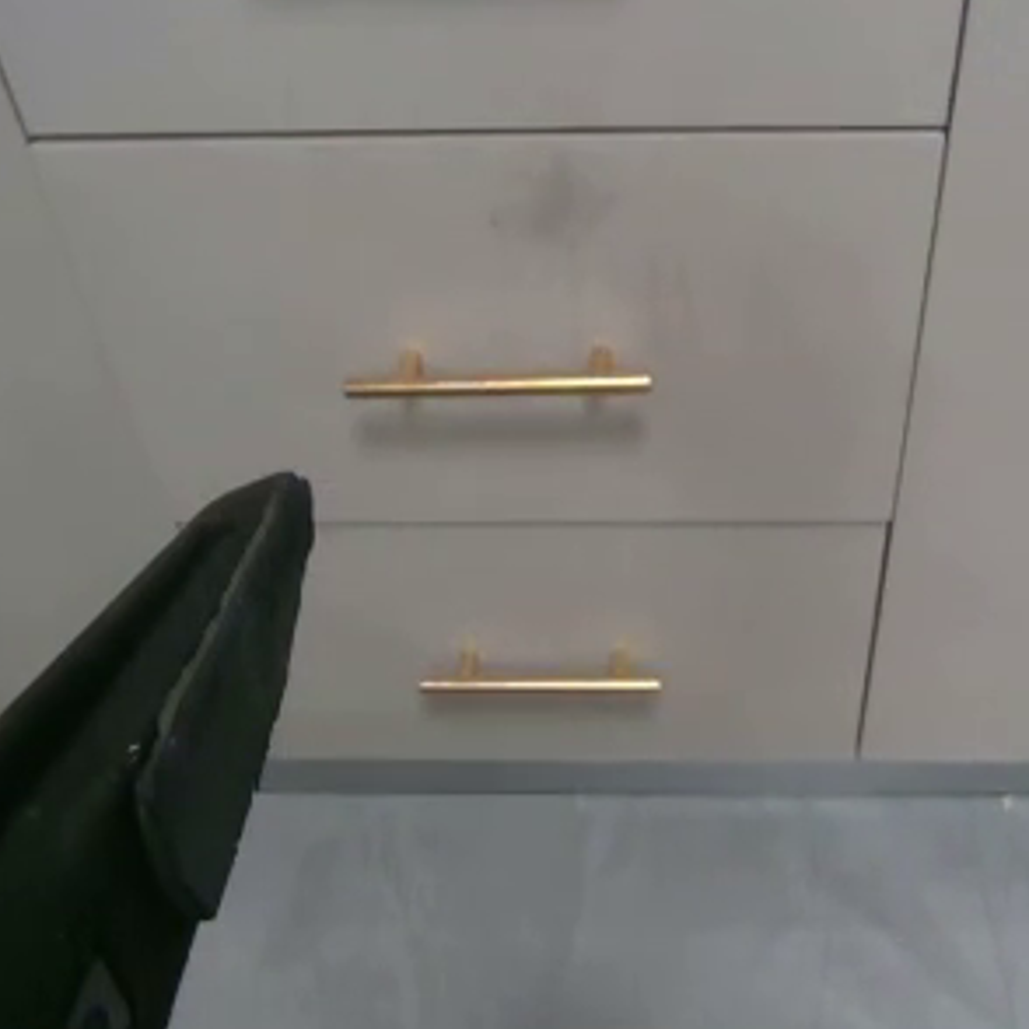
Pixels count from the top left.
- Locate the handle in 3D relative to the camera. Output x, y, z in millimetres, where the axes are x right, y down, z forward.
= (-90, -75, 578)
